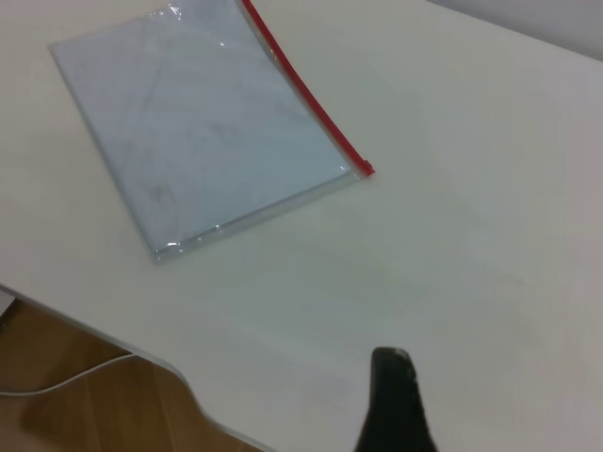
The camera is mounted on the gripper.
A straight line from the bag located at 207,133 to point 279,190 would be four inches long.
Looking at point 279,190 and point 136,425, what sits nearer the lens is point 279,190.
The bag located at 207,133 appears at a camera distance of twenty-four inches.
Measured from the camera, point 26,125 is twenty-three inches away.
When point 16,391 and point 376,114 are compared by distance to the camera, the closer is point 376,114.
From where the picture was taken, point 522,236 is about twenty-two inches away.
